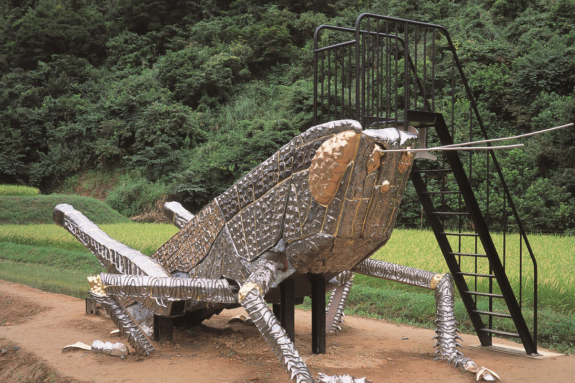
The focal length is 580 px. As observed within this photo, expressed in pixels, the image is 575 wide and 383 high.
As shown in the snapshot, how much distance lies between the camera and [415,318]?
786 centimetres

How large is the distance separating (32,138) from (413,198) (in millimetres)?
20615

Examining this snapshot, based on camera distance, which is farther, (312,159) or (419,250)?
(419,250)

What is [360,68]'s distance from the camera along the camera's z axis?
16.0 feet

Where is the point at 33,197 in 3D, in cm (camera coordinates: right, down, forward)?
(-990, 23, 2317)

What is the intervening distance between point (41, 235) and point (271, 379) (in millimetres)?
14493

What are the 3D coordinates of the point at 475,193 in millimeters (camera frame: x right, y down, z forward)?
(5322, 59, 16217)

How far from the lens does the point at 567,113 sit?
15.6 metres

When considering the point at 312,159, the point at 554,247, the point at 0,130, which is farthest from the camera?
the point at 0,130

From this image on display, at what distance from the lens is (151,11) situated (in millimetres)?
32894

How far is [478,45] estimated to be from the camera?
63.2 feet

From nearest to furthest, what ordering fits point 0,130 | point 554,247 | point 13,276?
point 554,247
point 13,276
point 0,130

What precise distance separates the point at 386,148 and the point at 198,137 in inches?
875

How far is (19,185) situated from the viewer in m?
28.5

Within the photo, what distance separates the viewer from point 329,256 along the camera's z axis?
472 centimetres

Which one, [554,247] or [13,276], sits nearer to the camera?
[554,247]

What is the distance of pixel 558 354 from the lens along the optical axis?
5.72m

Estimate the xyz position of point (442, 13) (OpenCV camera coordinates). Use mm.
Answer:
(6111, -6982, 22812)

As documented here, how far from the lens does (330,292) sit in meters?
8.20

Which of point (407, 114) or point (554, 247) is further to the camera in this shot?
point (554, 247)

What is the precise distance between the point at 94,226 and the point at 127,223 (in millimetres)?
15411

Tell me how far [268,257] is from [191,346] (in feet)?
5.96

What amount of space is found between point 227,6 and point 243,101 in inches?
382
